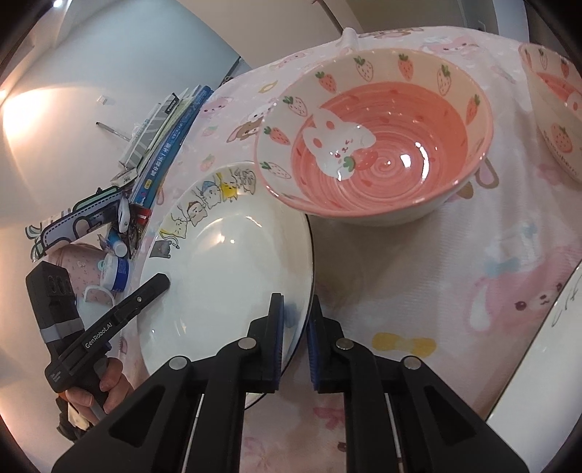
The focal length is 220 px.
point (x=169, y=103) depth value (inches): 14
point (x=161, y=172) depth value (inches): 14
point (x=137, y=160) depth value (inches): 14
